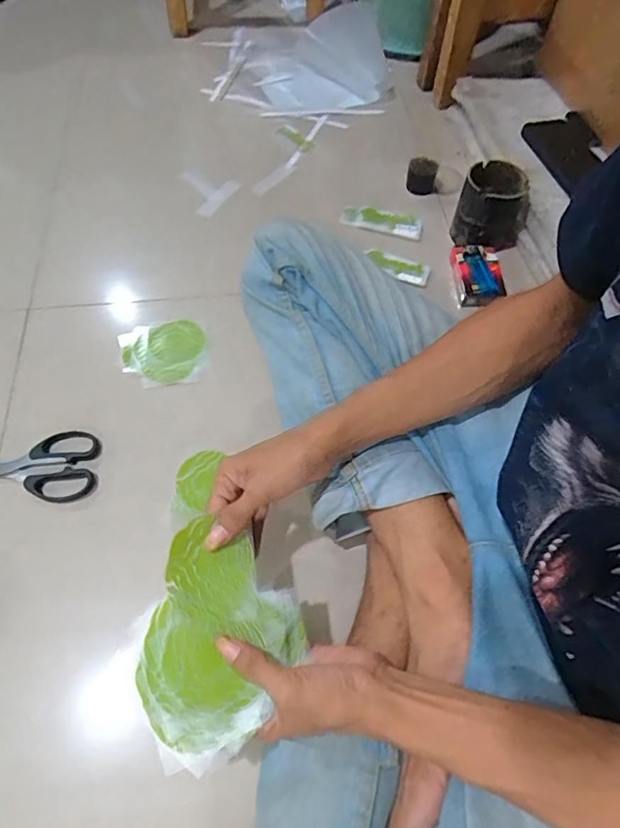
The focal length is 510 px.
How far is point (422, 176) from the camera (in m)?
0.770
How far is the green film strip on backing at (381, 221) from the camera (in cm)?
75.3
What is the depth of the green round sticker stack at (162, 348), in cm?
61.6
